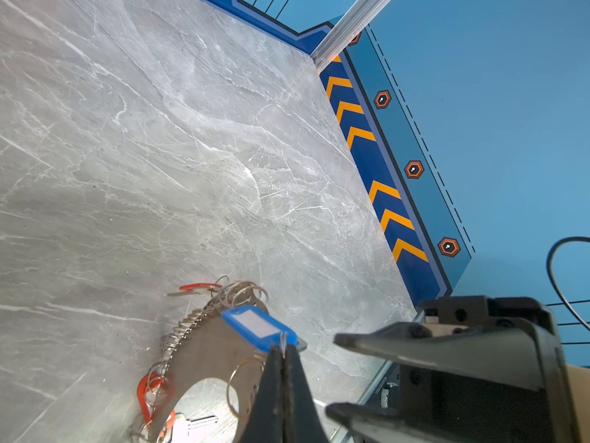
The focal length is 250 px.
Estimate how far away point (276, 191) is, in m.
0.421
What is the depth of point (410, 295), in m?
0.671
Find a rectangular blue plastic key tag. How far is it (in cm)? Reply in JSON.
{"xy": [259, 328], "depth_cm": 12.0}
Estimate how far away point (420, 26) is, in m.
0.592
